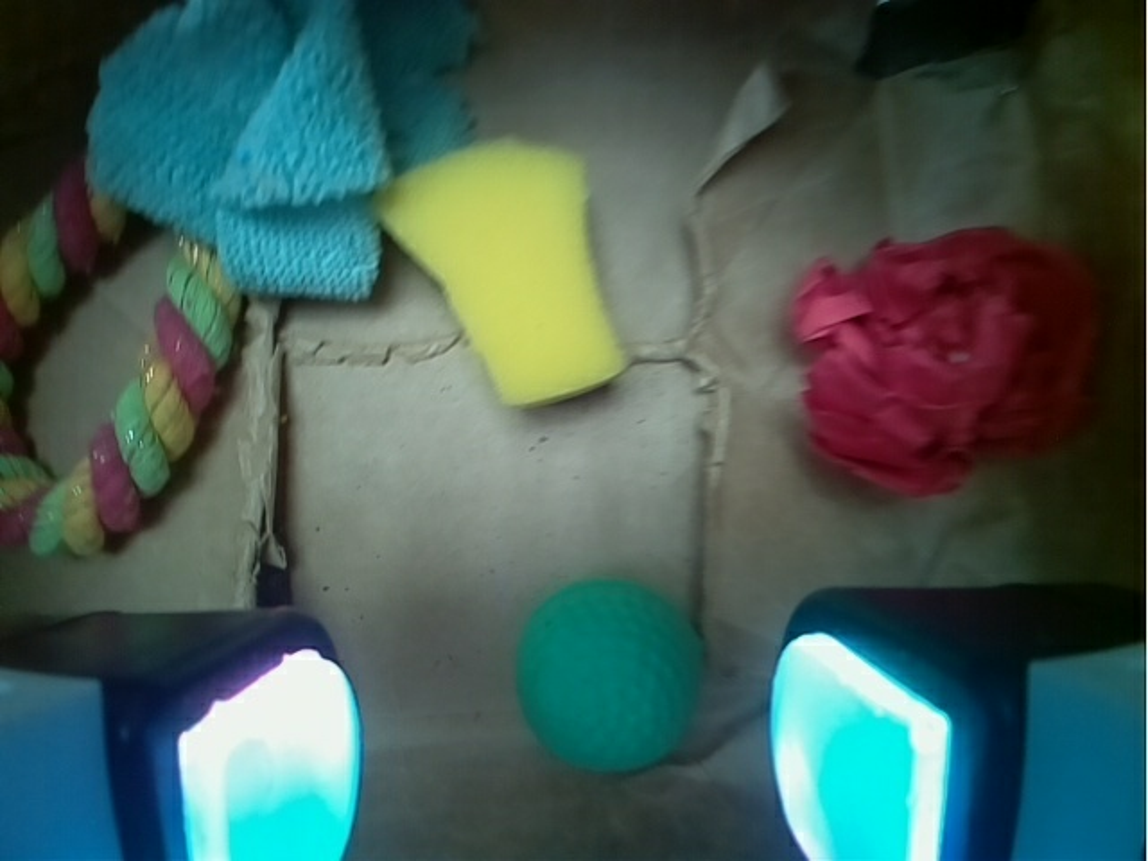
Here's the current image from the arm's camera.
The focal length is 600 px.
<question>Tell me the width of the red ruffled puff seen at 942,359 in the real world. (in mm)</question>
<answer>54 mm</answer>
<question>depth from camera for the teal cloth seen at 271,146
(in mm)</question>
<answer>102 mm</answer>
